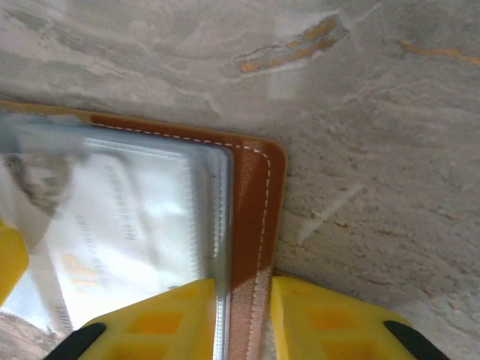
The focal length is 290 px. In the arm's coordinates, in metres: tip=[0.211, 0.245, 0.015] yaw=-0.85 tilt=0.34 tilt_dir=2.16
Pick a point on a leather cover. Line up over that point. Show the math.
Leather cover: pixel (259, 157)
Spot straight below the gripper: (245, 289)
Gap right in the picture ≈ 0.005 m
Gap up in the picture ≈ 0.045 m
Picture right, in the arm's axes = (cos(yaw), sin(yaw)) = (cos(-0.85), sin(-0.85)) = (0.660, -0.751)
Picture up, in the arm's axes = (-sin(yaw), cos(yaw)) = (0.751, 0.660)
Move = gap right × picture right + gap up × picture up = 0.005 × (0.660, -0.751) + 0.045 × (0.751, 0.660) = (0.037, 0.026) m
Target = tip + move = (0.211, 0.245) + (0.037, 0.026) = (0.248, 0.271) m
Length of the move = √(0.037² + 0.026²) = 0.045 m
Already lined up (within 0.02 m)? 0.045 ≥ 0.02, so no
